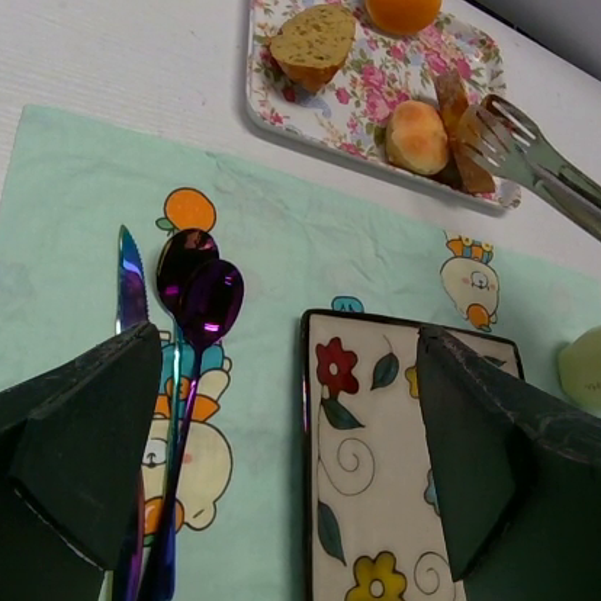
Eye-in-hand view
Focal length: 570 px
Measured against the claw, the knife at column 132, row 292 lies left.
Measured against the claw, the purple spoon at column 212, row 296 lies left.
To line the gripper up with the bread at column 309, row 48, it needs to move 0.5 cm right.
